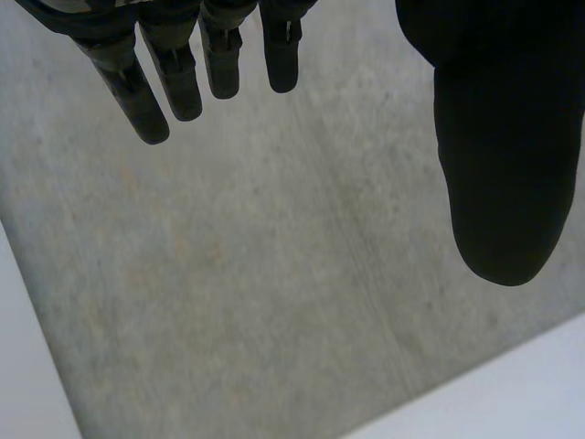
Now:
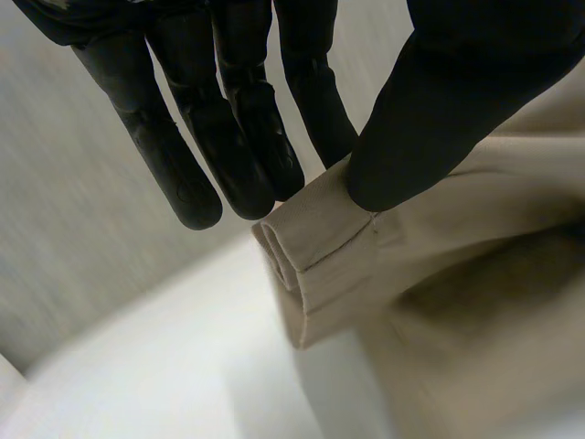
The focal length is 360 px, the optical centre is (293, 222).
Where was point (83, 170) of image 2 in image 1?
[221, 345]
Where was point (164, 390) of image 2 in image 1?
out of view
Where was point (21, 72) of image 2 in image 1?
[193, 260]
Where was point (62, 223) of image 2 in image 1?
[194, 392]
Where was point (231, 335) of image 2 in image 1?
out of view
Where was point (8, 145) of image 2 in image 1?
[169, 319]
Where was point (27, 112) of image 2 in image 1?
[190, 292]
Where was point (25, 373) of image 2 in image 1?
out of view
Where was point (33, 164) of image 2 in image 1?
[183, 336]
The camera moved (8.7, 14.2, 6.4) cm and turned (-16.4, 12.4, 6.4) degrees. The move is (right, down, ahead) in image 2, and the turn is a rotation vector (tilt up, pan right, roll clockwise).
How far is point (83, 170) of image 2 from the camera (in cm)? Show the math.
Same point in image 1: (221, 345)
Lens distortion: small
Without the rotation = (221, 345) rotated by (16.4, -12.4, -6.4) degrees = (151, 253)
Parallax in y = 253 - 170 = 83 px
Pixels from centre = 253 - 222 = 31 px
Depth = (focal length × move down - pixels from centre × move ahead) / parallax = (360 × 14.2 - 31 × 6.4) / 83 = (5112 - 198.4) / 83 = 4913.6 / 83 = 59.2 cm
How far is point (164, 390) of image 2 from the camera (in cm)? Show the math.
Same point in image 1: out of view, so can't triangulate
Estimated depth ≈ 40.5 cm
